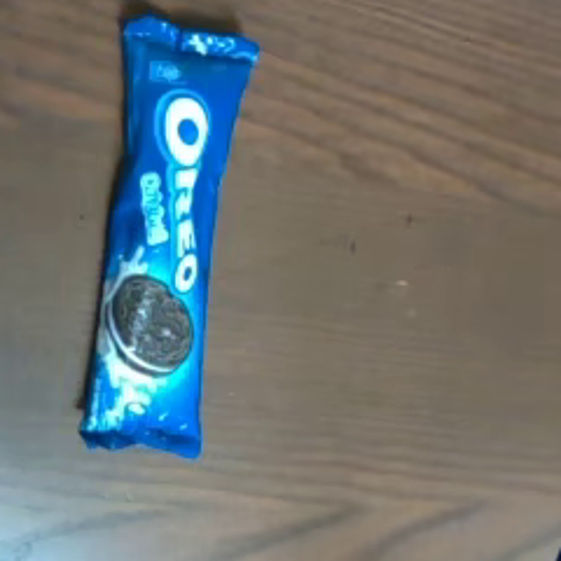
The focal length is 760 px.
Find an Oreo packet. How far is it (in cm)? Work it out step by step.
Location: (188, 66)
Opposite edges: (145, 445), (192, 31)
Apparent size = sqrt((192 - 145)^2 + (445 - 31)^2) = 417 px
Real size: about 19.4 cm
Distance = focal length * real size / apparent size = 760 * 19.4 / 417 = 35.4 cm
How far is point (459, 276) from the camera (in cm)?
43.2
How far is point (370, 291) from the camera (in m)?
0.414
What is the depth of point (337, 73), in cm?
39.5
